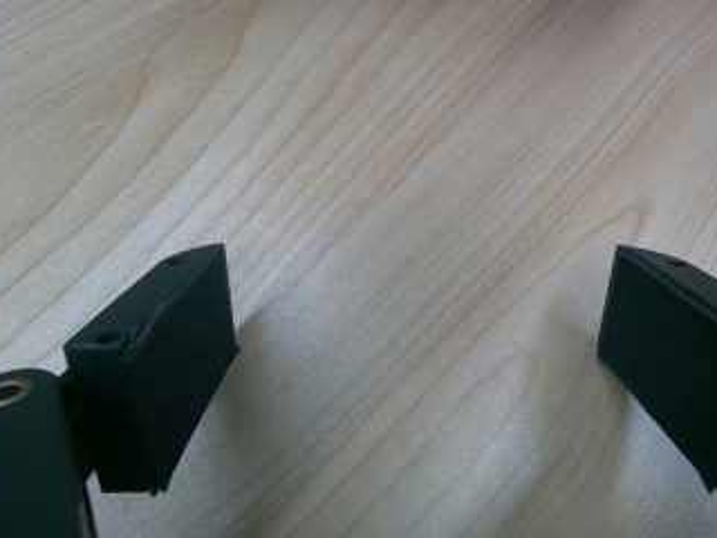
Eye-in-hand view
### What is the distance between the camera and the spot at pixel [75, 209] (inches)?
Roughly 4.8 inches

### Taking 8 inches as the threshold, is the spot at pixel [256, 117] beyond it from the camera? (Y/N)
N

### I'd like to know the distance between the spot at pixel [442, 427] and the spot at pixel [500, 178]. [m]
Roughly 0.064 meters

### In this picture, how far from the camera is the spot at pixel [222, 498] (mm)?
Roughly 93 millimeters

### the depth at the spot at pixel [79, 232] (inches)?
Roughly 4.7 inches

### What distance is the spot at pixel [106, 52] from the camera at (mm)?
Roughly 147 millimeters

